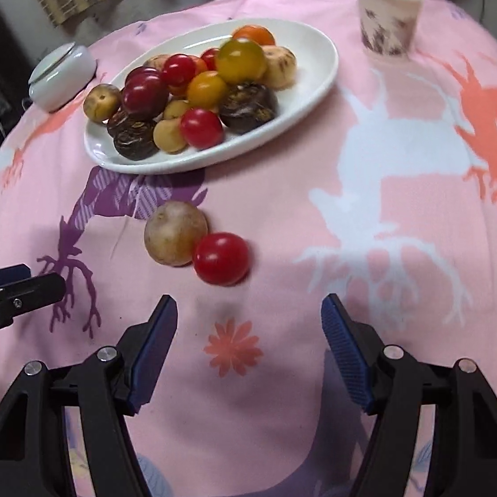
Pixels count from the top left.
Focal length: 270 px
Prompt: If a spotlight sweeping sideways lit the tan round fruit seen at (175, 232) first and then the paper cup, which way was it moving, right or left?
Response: right

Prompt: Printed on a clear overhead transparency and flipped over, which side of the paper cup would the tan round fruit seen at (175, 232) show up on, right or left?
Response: right

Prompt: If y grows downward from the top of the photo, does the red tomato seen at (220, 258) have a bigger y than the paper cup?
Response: yes

